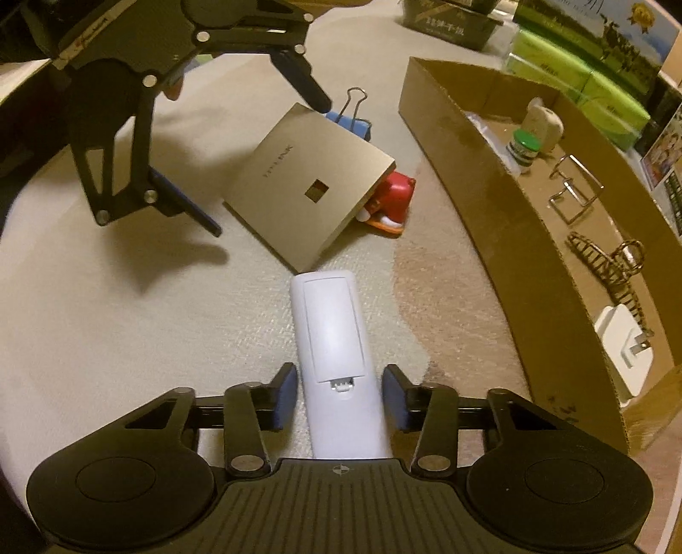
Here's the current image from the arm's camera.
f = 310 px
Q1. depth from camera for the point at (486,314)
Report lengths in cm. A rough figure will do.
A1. 18 cm

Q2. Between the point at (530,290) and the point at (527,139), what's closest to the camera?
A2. the point at (530,290)

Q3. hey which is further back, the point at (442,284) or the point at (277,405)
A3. the point at (442,284)

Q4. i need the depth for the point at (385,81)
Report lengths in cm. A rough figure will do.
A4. 30 cm

